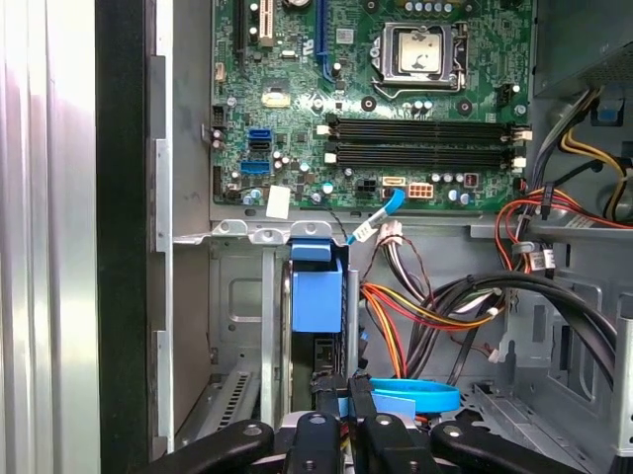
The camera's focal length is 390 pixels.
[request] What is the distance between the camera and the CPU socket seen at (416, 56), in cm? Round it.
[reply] 30
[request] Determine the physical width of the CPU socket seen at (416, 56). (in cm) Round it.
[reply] 5
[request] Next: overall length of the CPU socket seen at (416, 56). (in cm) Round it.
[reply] 7
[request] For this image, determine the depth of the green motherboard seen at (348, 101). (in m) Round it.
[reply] 0.30
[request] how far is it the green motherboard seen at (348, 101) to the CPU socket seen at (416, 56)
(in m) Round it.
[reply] 0.06
